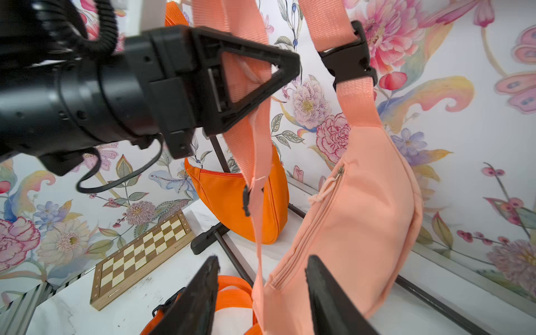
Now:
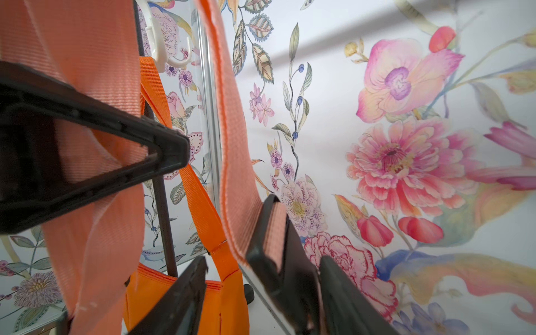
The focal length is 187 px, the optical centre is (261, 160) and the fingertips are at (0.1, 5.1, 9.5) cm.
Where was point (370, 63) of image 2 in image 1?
out of view
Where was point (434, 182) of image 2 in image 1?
[399, 40]
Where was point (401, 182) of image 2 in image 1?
[378, 50]
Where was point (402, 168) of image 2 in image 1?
[378, 38]
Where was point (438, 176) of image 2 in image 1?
[401, 34]
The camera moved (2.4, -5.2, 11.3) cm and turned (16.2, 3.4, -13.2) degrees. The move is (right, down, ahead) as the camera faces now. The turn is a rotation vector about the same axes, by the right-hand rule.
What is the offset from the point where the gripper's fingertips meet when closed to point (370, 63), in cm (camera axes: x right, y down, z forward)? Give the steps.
In image 1: out of view, so can't triangulate
Depth by eye ≈ 22.2 cm
Right of the camera ≈ 13.0 cm
Down from the camera ≈ -10.7 cm
From the fingertips = (right, down, depth) − fingertips = (13.0, -10.7, 22.2) − (0.1, 5.1, 9.5) = (12.9, -15.8, 12.7) cm
Between the fingers? no
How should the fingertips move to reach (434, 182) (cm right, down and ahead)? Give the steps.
In image 1: (399, 40)
Lens distortion: small
With the camera's turn undone = (399, 40) rotated by (-16.2, -3.4, 13.2) degrees = (385, 135)
Parallax in x = 385 − 434 = -49 px
Pixels from centre = 385 − 261 = 124 px
Depth = (focal length × move right − pixels from centre × move ahead) / parallax = (187 × 2.4 − 124 × 11.3) / (-49) = (448.8 − 1401.2) / (-49) = -952.4 / (-49) = 19.4 cm
Right of the camera ≈ 17.9 cm
Down from the camera ≈ 2.1 cm
From the fingertips = (right, down, depth) − fingertips = (17.9, 2.1, 19.4) − (0.1, 5.1, 9.5) = (17.8, -3.0, 9.9) cm
Between the fingers? no
